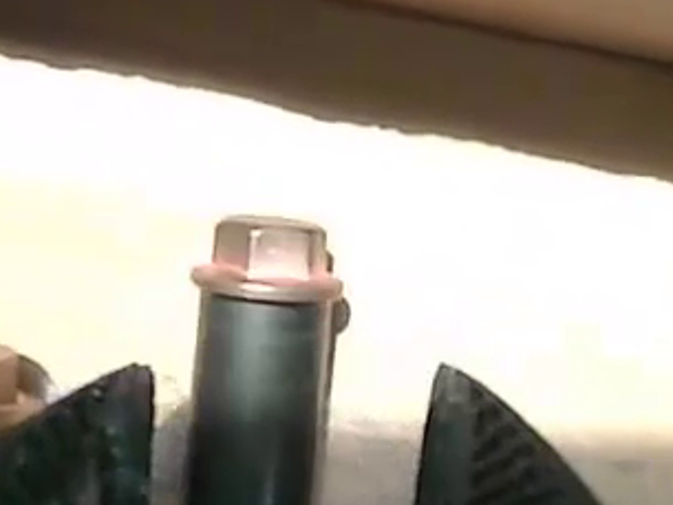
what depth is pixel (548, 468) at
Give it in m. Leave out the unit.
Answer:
0.113
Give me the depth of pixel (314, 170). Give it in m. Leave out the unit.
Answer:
0.146
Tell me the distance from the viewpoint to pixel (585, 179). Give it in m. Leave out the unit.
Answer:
0.152
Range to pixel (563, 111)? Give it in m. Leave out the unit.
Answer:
0.151
